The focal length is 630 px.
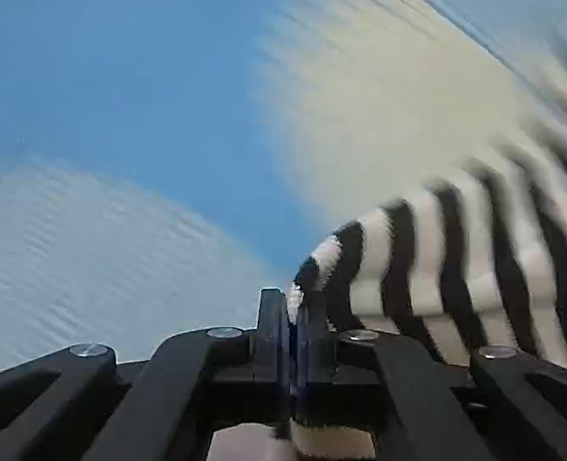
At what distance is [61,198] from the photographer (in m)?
0.245

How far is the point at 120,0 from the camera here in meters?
0.290

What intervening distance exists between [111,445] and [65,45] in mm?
252

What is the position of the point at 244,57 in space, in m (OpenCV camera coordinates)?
(-0.017, -0.076, 0.270)

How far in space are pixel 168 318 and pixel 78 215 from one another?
0.057m

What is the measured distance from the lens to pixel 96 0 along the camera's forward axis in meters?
0.291

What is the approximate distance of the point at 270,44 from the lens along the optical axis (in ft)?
0.896

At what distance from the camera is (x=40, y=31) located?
0.934 feet

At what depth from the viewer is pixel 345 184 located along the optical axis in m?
0.243

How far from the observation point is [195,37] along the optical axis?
0.277 meters

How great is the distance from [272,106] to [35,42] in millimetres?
126

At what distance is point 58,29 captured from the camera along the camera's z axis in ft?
0.934

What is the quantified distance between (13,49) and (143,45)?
70 mm

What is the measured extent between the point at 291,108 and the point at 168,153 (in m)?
0.054

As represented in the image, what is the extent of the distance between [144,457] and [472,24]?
266 mm

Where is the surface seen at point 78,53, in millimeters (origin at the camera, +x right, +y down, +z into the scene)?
(-97, -81, 277)

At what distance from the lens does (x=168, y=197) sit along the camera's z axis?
243mm

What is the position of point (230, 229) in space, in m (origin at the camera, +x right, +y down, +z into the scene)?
(-0.020, 0.000, 0.237)
